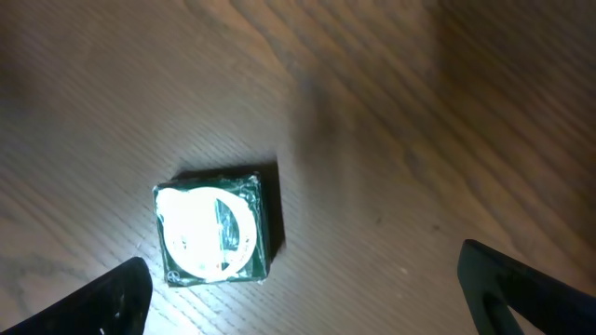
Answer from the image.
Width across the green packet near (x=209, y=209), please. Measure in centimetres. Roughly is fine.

I'd put it at 6 cm.

